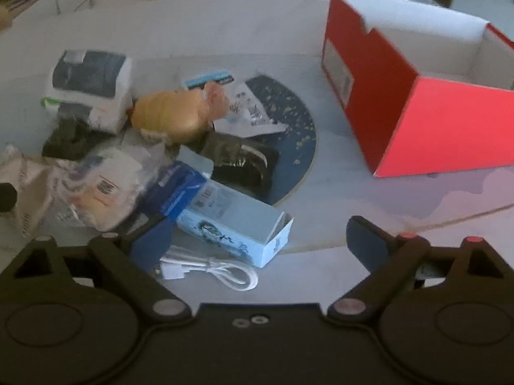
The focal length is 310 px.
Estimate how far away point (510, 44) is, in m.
0.320
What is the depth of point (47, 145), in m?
0.249
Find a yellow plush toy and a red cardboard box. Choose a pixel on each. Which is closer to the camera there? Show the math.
Yellow plush toy: pixel (169, 116), depth ≈ 25.7 cm
Red cardboard box: pixel (434, 92), depth ≈ 19.9 cm
Depths: 19.9 < 25.7
Closer: red cardboard box
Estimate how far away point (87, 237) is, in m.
0.208
